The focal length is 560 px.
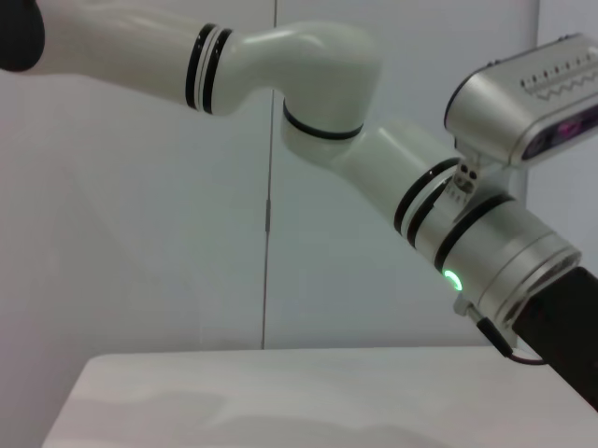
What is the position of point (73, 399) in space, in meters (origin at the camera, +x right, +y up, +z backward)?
(-0.231, -0.174, -0.568)

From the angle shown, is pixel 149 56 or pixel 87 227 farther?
pixel 87 227

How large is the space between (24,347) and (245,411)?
0.323 meters

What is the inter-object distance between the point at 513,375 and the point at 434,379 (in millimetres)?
110

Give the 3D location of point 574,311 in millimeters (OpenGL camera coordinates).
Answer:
(148, -48, -315)

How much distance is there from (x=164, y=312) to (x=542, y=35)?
0.622 m

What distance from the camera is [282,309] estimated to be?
0.771m

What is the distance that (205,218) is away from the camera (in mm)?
733

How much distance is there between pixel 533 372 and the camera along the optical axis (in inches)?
29.21

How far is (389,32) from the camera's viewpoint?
74.0 cm

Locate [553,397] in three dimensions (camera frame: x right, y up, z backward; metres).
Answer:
(0.286, -0.199, -0.659)

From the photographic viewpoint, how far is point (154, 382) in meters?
0.629

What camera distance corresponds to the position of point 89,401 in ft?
1.845

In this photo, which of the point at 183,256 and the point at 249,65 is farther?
the point at 183,256

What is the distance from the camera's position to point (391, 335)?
80.7 cm

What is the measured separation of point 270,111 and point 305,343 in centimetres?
31.9

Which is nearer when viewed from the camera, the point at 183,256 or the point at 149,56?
the point at 149,56

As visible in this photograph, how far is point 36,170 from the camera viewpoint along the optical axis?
0.685 metres

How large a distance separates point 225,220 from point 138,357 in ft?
0.665

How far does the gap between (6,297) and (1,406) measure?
139 mm

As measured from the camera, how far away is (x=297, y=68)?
1.145ft
